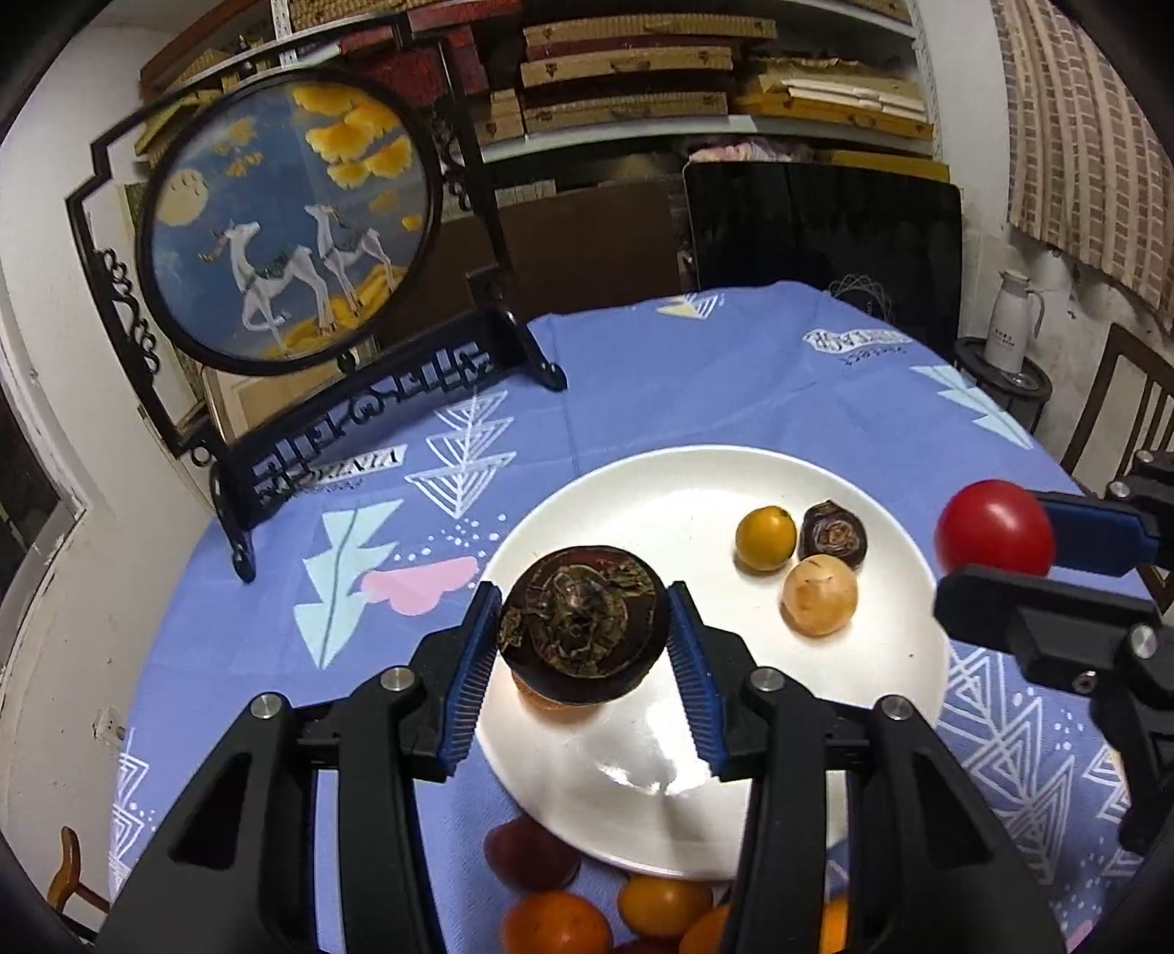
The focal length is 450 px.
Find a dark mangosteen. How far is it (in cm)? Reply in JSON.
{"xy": [585, 621], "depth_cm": 9.7}
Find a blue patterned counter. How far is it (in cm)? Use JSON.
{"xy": [624, 368], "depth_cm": 48.0}
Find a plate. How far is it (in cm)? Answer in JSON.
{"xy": [661, 500], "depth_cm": 29.6}
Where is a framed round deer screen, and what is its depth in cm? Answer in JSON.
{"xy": [290, 221], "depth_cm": 29.2}
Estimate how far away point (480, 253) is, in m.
1.03
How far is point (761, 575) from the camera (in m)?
0.25
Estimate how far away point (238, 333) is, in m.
0.31
